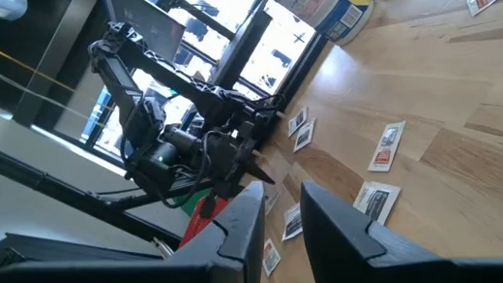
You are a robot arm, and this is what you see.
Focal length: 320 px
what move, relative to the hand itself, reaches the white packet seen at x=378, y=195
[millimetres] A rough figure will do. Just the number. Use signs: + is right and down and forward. [113, 108, 183]
